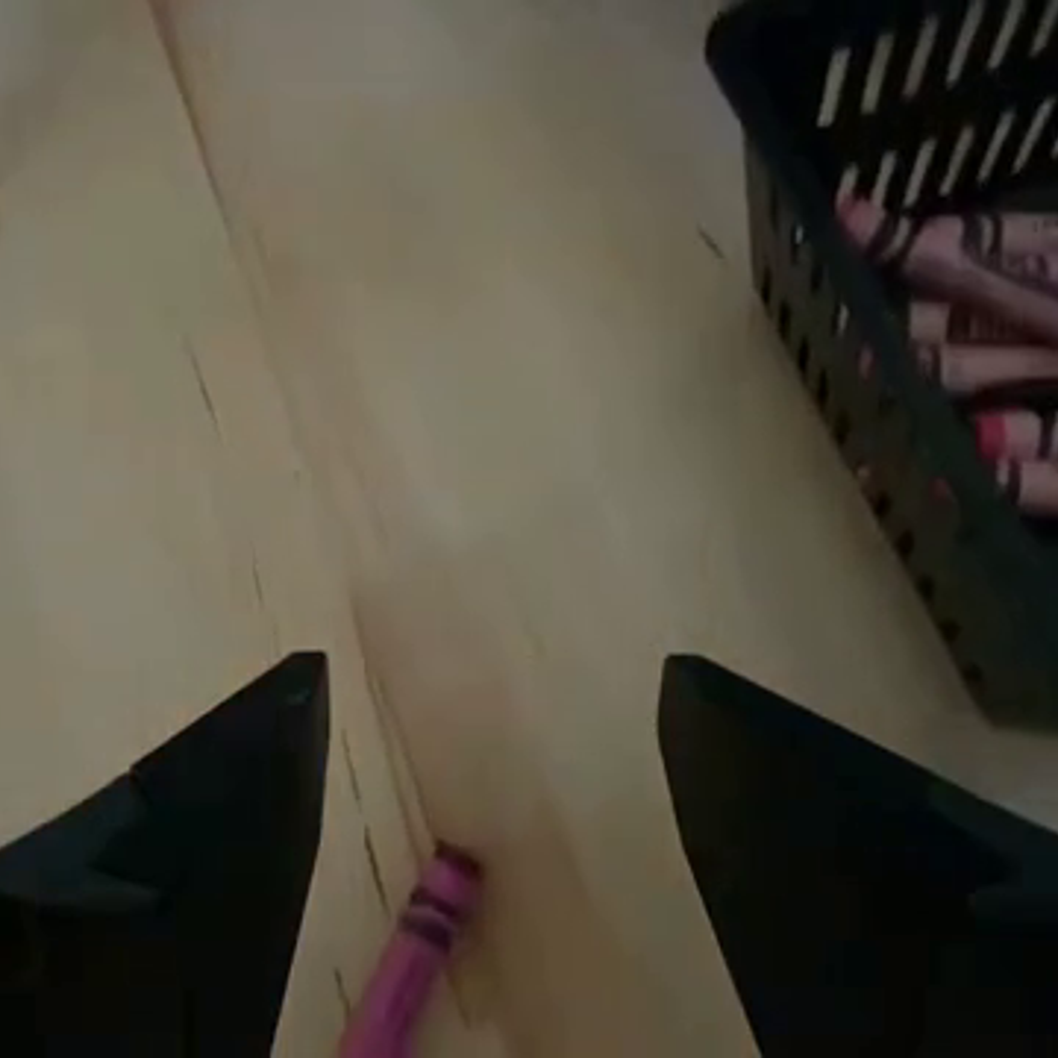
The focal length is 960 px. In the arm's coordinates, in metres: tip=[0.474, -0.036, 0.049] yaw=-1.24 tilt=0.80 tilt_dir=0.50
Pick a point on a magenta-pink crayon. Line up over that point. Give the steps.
Magenta-pink crayon: at (448, 894)
Where the gripper would land: (532, 779)
Offset right in the picture: about -0.013 m
Offset up in the picture: about -0.017 m
Picture right, in the arm's axes = (cos(yaw), sin(yaw)) = (cos(-1.24), sin(-1.24)) = (0.325, -0.946)
Picture up, in the arm's axes = (-sin(yaw), cos(yaw)) = (0.946, 0.325)
Move = offset right * picture right + offset up * picture up = -0.013 * (0.325, -0.946) + (-0.017) * (0.946, 0.325) = (-0.020, 0.007) m
Target = tip + move = (0.474, -0.036) + (-0.020, 0.007) = (0.454, -0.029) m
Distance to move = sqrt((-0.020)^2 + 0.007^2) = 0.021 m
Already lined up (within 0.02 m)? 0.021 >= 0.02, so no
